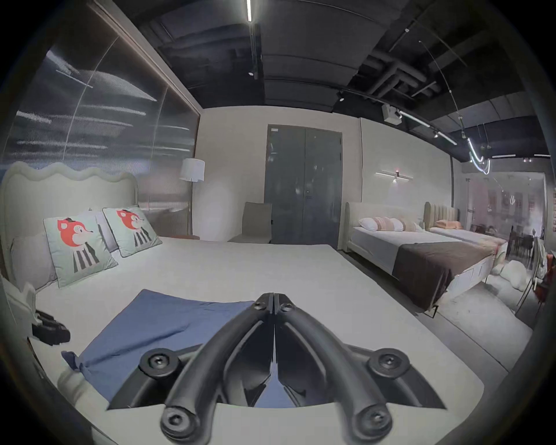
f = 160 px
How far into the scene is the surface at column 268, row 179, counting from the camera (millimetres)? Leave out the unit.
2844

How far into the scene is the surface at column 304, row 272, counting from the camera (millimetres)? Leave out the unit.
829

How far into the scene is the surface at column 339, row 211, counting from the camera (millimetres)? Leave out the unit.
2993

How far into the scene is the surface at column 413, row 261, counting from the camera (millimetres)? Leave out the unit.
1209

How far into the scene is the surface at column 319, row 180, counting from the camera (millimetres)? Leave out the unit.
2898

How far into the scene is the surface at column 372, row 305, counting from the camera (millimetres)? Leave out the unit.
512

